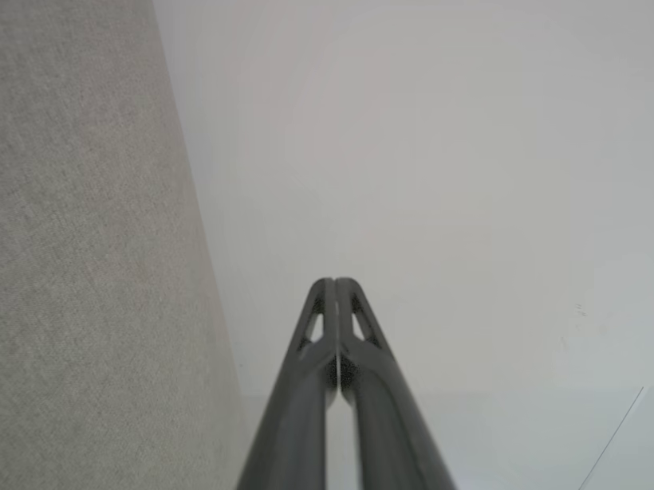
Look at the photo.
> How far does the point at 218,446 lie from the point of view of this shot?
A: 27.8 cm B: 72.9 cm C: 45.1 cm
C
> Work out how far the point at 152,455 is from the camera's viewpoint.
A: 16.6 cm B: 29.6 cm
B
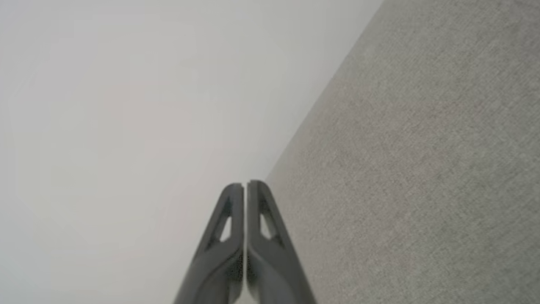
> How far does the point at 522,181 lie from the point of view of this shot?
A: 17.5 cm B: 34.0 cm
A
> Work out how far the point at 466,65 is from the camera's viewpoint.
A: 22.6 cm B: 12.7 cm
A
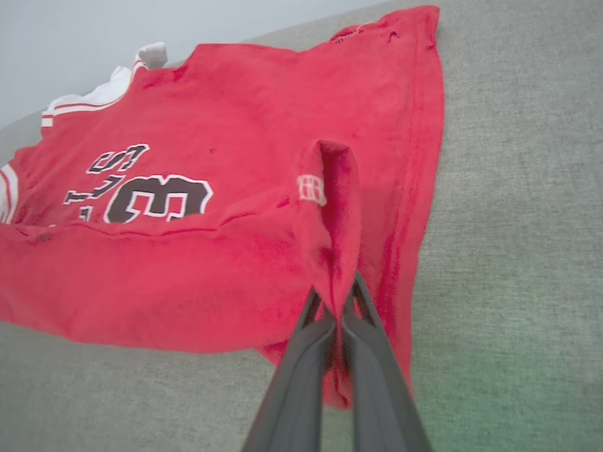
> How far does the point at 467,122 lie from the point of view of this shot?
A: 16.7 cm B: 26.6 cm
A
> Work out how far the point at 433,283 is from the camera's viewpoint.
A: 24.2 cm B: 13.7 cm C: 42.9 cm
B
